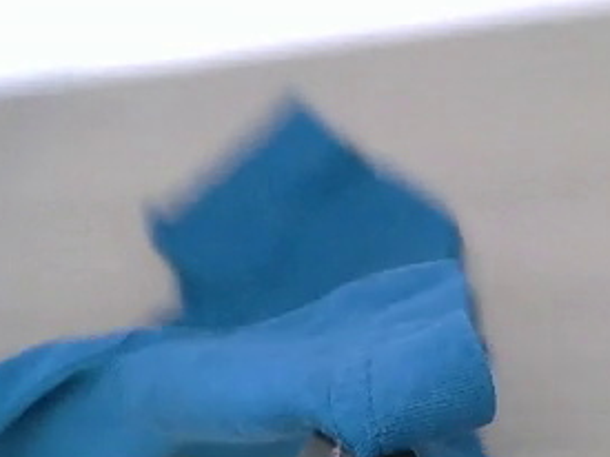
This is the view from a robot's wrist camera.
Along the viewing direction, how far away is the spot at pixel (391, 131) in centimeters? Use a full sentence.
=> The spot at pixel (391, 131) appears at a camera distance of 66.6 cm.
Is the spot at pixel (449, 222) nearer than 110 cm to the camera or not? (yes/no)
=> Yes.
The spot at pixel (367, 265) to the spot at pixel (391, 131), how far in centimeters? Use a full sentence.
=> The segment joining the spot at pixel (367, 265) and the spot at pixel (391, 131) has a length of 12.1 cm.
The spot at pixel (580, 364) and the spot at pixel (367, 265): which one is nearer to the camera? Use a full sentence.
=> Checking the spot at pixel (580, 364) against the spot at pixel (367, 265), the one with less depth is the spot at pixel (580, 364).
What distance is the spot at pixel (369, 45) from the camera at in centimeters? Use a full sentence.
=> The spot at pixel (369, 45) is at a depth of 73.5 cm.
